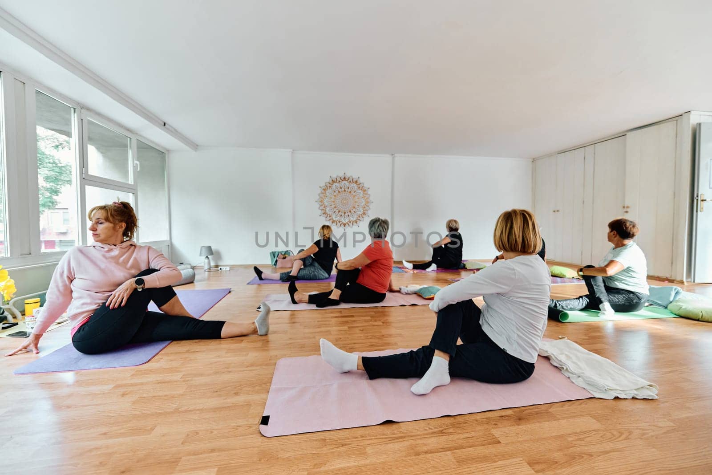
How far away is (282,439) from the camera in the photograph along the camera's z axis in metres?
1.13

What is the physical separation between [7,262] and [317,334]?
322cm

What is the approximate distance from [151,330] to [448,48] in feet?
11.2

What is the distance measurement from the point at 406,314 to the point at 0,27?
4.07m

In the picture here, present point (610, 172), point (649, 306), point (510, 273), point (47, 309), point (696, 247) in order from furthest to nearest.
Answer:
point (610, 172) → point (696, 247) → point (649, 306) → point (47, 309) → point (510, 273)

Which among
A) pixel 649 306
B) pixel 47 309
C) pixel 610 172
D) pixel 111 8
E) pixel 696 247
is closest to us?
pixel 47 309

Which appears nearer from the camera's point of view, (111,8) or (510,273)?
(510,273)

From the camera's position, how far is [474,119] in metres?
4.62

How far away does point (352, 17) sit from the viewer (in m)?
2.28

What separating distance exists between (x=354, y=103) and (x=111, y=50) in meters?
2.59

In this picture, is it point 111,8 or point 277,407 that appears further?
point 111,8

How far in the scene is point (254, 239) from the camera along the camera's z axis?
651 cm

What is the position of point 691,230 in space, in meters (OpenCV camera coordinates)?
(5.03, -0.10, 4.34)

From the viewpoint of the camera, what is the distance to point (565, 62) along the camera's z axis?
2.95 metres

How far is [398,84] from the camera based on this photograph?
11.2ft

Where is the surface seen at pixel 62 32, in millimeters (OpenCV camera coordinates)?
(-2495, -1741, 2461)

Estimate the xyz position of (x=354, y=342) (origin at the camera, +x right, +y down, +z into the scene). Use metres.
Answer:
(-0.01, 0.76, 2.10)

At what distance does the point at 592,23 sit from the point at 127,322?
4107 mm

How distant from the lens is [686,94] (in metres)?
3.69

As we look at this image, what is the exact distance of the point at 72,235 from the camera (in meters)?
3.72

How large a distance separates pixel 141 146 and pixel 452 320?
6.28 meters

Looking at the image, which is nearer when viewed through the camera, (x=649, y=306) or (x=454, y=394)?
(x=454, y=394)

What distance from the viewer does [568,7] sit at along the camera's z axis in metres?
2.17
